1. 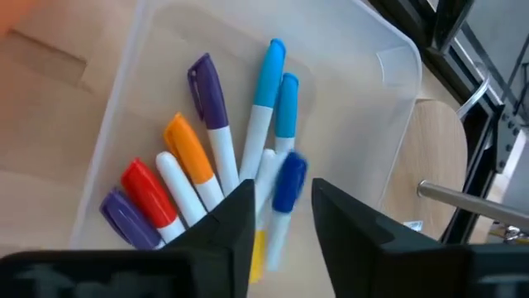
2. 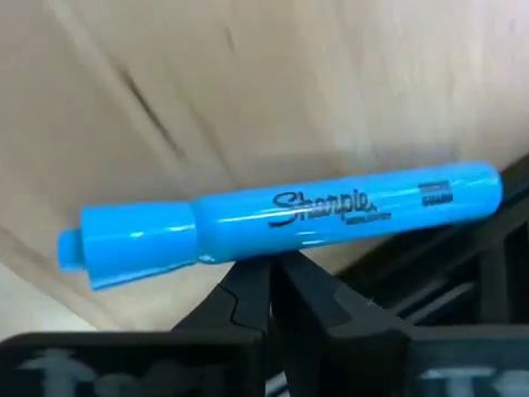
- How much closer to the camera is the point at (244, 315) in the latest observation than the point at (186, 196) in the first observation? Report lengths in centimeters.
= 7.8
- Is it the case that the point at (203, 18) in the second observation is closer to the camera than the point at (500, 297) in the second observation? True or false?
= true
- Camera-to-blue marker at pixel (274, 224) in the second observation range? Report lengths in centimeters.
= 8.6
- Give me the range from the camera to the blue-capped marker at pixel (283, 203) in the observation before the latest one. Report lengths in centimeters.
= 16.3
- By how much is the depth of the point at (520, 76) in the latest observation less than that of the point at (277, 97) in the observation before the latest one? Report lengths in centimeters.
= 5.0
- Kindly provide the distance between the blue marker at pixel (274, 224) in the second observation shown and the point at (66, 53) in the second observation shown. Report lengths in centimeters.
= 5.6
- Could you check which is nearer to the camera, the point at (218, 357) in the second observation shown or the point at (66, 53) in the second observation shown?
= point at (218, 357) in the second observation shown
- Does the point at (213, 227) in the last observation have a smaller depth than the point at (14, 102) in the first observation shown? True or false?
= true
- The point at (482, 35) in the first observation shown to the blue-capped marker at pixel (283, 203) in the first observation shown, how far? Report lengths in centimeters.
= 26.6
